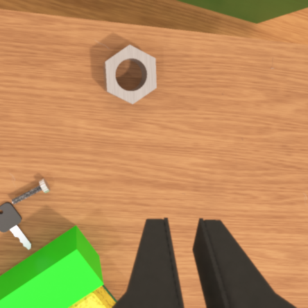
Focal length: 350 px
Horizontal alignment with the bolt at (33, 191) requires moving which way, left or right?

I'm going with left.

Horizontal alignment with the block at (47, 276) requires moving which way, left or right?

I'm going with left.

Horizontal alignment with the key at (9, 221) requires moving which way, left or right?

I'm going with left.

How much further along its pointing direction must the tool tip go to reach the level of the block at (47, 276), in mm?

93mm forward.

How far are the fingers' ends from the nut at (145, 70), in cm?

Approximately 18.6cm.

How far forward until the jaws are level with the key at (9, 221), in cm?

Approximately 13.9cm.

